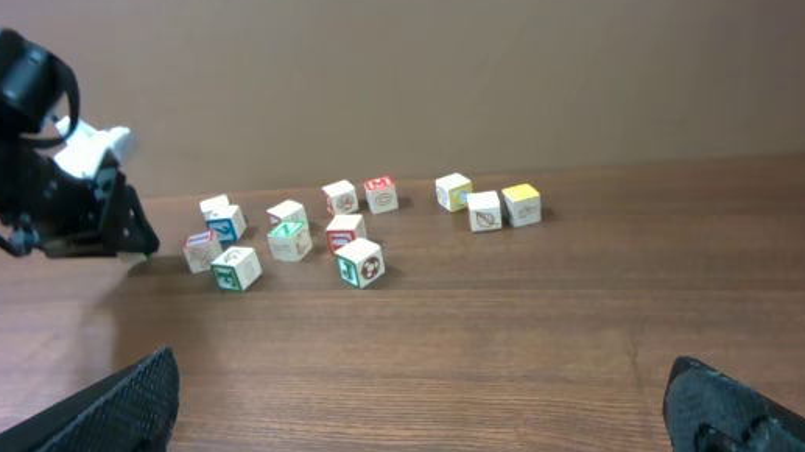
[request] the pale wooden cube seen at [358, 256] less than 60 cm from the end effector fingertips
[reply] Yes
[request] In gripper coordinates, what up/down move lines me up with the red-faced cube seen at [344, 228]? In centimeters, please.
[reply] 16.1 cm down
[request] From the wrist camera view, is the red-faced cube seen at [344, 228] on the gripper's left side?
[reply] Yes
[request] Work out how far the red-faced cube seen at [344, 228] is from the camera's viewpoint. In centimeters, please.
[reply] 48.9 cm
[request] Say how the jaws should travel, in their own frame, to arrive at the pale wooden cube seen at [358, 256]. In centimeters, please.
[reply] 5.7 cm left / 16.1 cm down / 30.8 cm forward
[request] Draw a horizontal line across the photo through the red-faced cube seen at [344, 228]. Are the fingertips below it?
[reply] Yes
